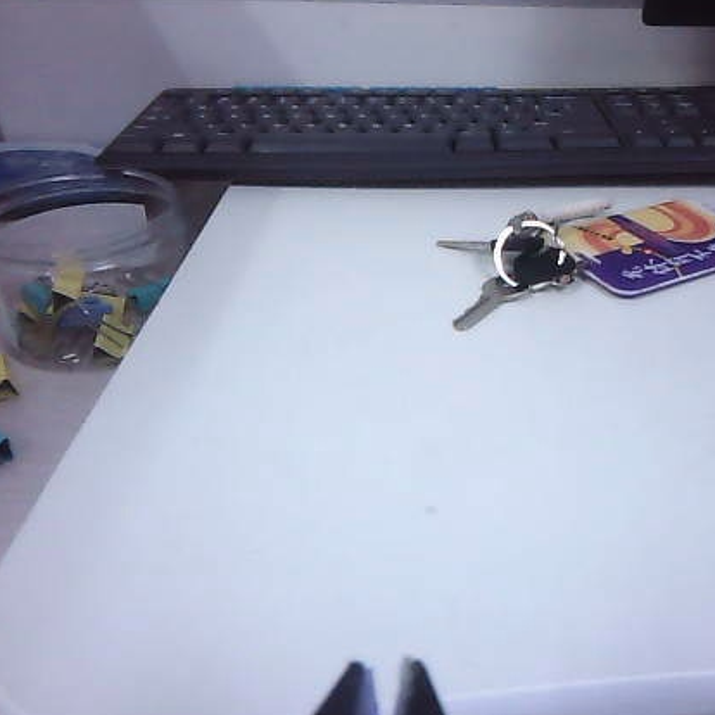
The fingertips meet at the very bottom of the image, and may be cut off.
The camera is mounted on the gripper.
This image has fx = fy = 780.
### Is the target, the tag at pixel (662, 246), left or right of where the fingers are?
Right

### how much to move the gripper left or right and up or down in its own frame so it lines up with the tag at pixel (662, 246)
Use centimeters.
10.2cm to the right, then 5.4cm down

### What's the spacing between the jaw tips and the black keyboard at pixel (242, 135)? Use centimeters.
Approximately 41.3cm

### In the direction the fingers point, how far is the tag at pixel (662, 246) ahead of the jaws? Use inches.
Approximately 11.9in

